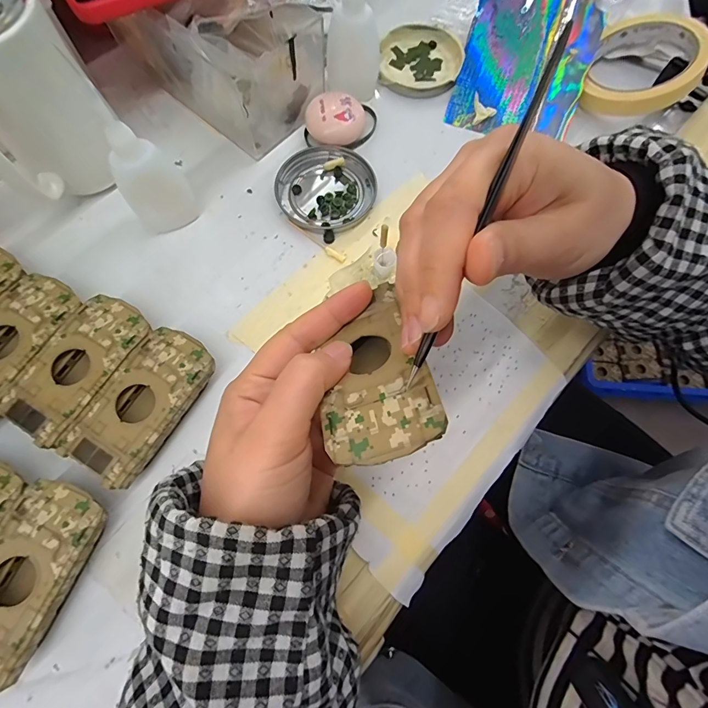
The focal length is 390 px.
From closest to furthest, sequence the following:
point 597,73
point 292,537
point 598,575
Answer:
point 292,537
point 598,575
point 597,73

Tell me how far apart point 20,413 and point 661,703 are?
1.202 ft

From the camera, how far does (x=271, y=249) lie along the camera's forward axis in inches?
12.08

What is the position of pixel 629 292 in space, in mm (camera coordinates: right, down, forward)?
(142, -32, 203)

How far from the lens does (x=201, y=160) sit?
33.2 cm

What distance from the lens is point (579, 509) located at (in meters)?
0.32

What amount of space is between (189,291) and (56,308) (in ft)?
0.28

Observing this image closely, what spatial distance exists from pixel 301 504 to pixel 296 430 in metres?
0.03

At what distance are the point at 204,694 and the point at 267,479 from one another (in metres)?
0.07

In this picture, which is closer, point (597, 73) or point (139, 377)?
point (139, 377)

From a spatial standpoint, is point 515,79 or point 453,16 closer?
point 515,79

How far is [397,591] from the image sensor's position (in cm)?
23.6

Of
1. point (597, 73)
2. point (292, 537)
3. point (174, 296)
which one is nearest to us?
point (292, 537)

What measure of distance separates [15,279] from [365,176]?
26.7cm

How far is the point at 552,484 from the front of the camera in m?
0.42

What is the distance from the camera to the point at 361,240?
1.011 ft

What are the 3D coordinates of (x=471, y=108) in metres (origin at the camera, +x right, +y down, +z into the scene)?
(0.103, -0.215, 0.345)

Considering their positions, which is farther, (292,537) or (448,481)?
(448,481)

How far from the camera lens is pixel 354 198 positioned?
32.0 centimetres

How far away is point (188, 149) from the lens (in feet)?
1.10

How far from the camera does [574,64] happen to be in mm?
336

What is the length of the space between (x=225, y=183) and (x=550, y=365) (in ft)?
0.95

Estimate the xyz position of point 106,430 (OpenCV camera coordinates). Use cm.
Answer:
(-15.0, 4.6, 24.0)
